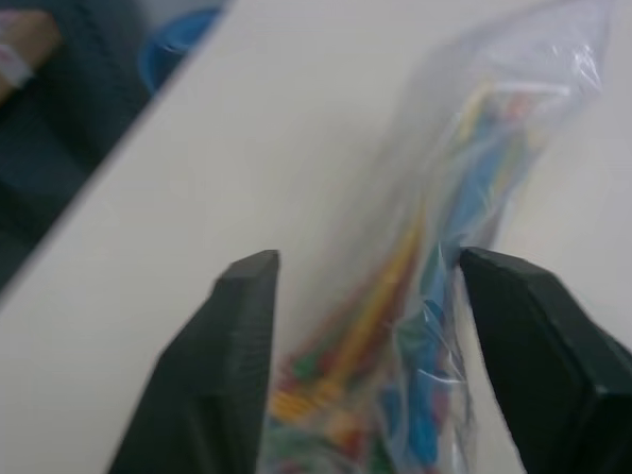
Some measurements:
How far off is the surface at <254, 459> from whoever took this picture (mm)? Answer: 72 millimetres
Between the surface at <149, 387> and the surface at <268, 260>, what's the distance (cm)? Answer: 3.5 centimetres
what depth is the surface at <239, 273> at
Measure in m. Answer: 0.082 metres
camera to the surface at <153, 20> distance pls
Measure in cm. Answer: 89.4 centimetres
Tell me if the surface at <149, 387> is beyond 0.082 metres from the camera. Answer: no
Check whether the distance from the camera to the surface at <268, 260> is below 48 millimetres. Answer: no
